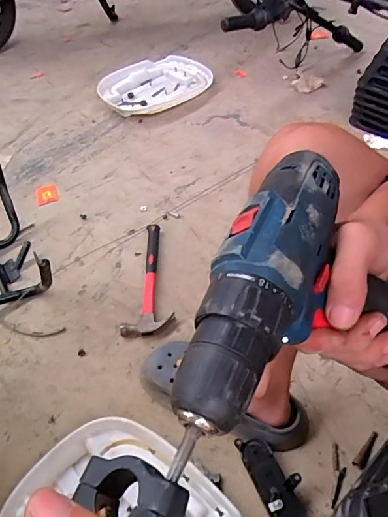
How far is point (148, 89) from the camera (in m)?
1.325
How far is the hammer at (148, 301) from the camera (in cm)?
84.9
